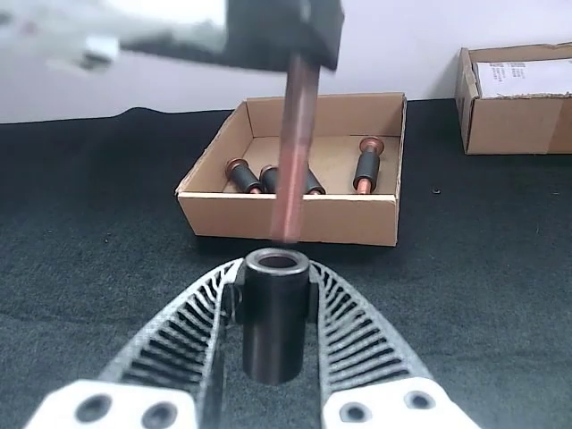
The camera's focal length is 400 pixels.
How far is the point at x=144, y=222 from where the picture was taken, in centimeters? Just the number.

37.8

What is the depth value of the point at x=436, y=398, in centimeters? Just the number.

7.6

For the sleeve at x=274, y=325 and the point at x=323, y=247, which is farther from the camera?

point at x=323, y=247

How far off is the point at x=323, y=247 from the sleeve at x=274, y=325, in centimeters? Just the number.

18.5

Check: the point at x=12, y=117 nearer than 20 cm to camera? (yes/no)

No.

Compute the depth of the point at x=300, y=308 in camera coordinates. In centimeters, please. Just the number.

11.8

